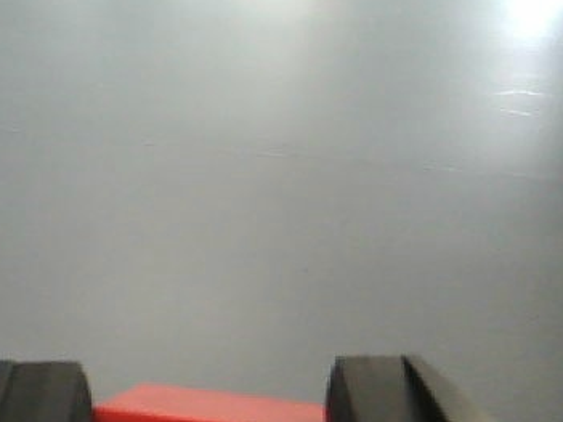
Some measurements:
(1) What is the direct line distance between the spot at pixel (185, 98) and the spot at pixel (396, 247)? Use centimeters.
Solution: 69.9 cm.
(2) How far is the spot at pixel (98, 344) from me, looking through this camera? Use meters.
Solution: 1.383 m.
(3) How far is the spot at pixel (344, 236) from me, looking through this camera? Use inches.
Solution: 62.5 in.
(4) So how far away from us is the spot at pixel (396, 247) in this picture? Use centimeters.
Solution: 156.4 cm.
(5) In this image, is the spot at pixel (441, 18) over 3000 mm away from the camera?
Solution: No.
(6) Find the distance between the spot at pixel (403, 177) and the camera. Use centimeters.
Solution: 172.0 cm.
